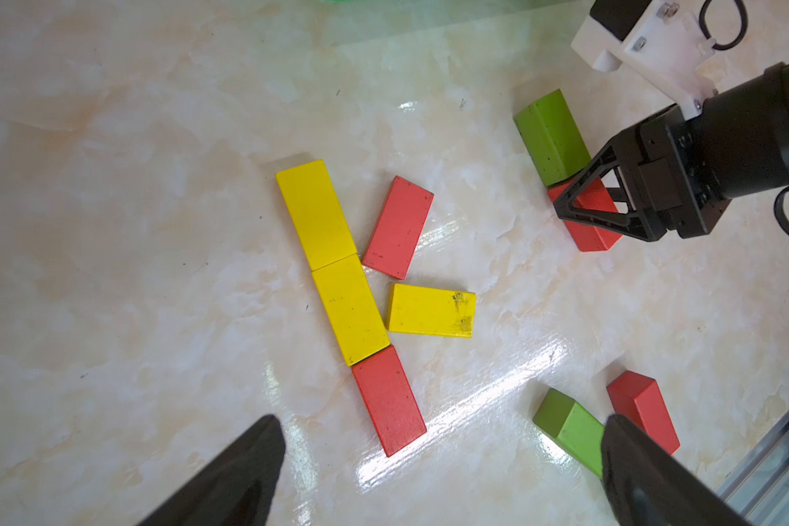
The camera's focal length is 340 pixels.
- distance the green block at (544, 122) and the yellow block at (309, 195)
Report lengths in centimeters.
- It comes to 18 centimeters.
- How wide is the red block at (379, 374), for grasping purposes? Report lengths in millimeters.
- About 29 millimeters, judging by the image.
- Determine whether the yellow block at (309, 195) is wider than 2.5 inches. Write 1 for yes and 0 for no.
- 0
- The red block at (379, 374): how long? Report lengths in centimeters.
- I'd put the red block at (379, 374) at 6 centimeters.
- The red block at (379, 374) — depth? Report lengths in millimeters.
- Close to 215 millimeters.
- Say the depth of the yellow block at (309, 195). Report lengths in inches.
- 8 inches, roughly.
